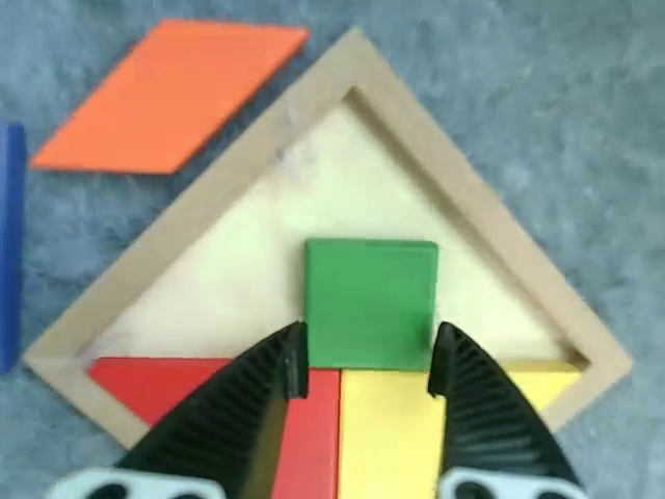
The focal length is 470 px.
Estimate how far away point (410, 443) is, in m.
0.135
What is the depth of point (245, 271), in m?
0.129
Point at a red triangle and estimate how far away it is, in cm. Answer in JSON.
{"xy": [156, 381], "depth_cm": 12.7}
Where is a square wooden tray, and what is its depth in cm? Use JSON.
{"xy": [473, 198], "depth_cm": 12.4}
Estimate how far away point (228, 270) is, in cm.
12.9
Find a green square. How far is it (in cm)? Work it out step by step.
Position in the image: (370, 300)
Opposite edges: (367, 369), (372, 239)
Apparent size = sqrt((372 - 367)**2 + (369 - 239)**2) = 130 px
Real size ~ 3.6 cm
Distance from the camera = focal length * real size / apparent size = 470 * 3.6 / 130 = 13.0 cm
